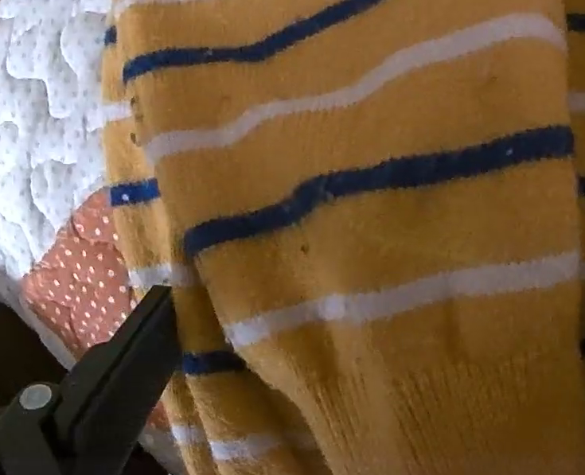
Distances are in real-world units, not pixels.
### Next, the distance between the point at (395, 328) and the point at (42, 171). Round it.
11 cm

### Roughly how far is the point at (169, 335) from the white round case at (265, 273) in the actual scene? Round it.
not in the image

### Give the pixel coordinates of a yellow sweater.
(369, 90)

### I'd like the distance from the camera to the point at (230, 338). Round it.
10 cm

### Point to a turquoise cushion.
not in view

